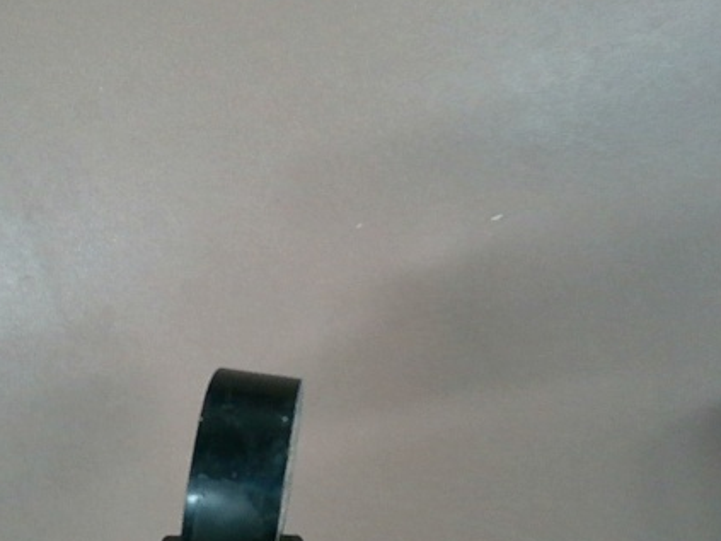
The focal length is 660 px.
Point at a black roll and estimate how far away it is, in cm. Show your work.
Position in the image: (242, 492)
Edges: (186, 491), (284, 504)
Size in the image = sqrt((284 - 186)^2 + (504 - 491)^2) = 99 px
Real size ≈ 2.0 cm
Depth = focal length * real size / size in the image = 660 * 2.0 / 99 = 13.3 cm
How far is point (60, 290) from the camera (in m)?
0.292
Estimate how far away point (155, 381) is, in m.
0.300
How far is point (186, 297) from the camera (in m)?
0.292
